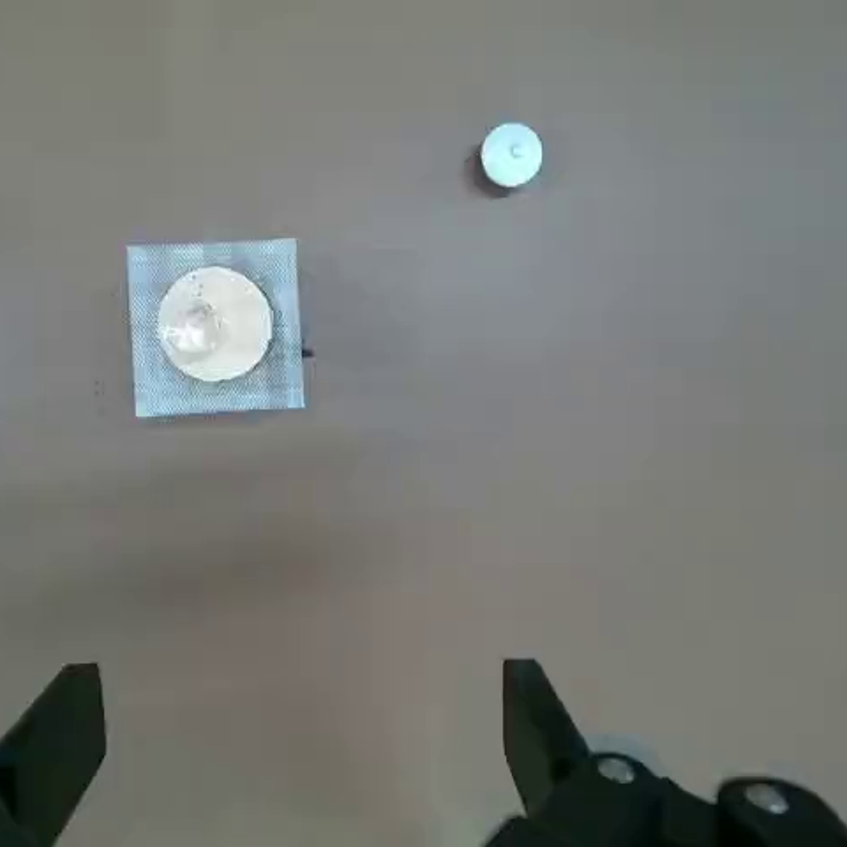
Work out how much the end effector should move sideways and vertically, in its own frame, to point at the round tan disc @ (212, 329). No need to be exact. left by 9 centimeters, up by 9 centimeters
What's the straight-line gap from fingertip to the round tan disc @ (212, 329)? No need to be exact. 38 centimeters
